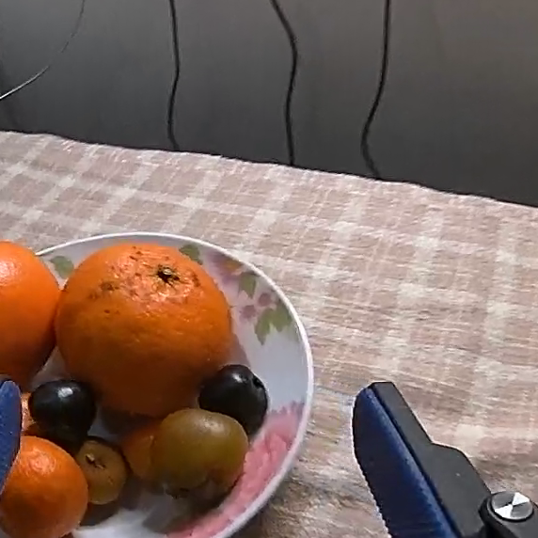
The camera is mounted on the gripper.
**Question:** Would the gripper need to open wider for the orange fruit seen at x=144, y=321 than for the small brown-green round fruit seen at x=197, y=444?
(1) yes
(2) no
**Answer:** 1

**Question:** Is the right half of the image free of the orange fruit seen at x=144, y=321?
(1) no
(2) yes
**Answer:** 2

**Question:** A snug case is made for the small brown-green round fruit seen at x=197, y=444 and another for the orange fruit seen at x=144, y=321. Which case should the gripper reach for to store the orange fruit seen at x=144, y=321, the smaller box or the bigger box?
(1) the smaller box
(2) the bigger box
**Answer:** 2

